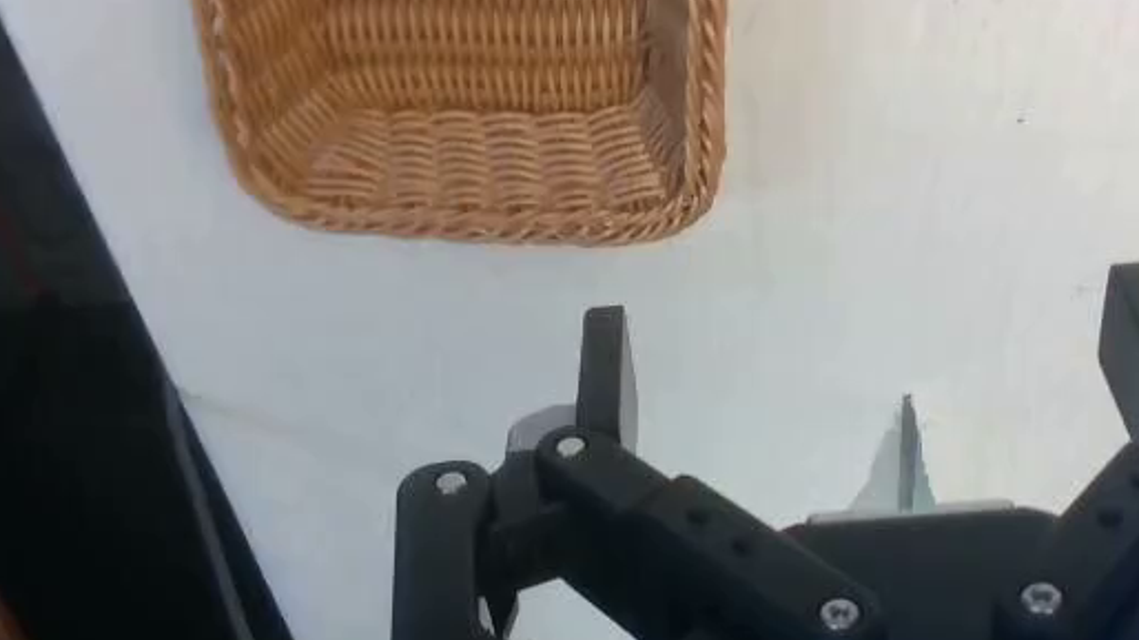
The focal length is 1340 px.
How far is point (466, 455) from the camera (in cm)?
73.6
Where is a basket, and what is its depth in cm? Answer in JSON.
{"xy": [444, 91], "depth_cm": 56.2}
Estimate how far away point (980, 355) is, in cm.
67.7
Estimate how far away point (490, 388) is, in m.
0.700
